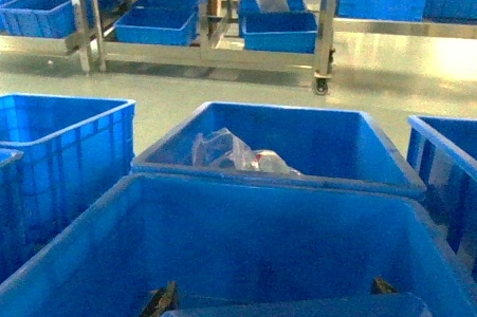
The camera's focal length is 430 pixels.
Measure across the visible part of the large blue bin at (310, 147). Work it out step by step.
Actual span ≈ 34.3 cm
Edge pixels: (167, 133), (401, 157)
Apparent span = sqrt((401 - 167)^2 + (157 - 133)^2) = 235 px
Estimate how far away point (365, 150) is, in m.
0.770
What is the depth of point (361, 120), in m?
0.860
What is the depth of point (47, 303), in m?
0.308
